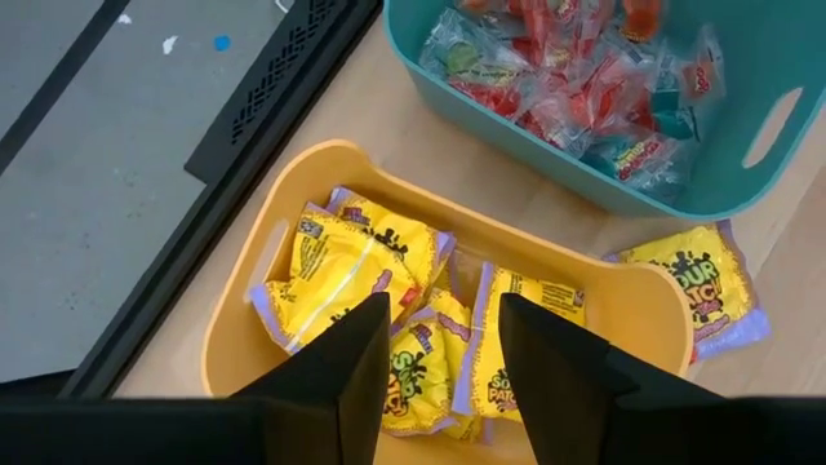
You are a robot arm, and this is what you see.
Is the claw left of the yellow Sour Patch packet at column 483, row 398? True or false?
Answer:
True
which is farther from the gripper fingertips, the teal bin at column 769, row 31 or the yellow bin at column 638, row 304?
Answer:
The teal bin
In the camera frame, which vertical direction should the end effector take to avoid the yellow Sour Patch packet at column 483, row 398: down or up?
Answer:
Up
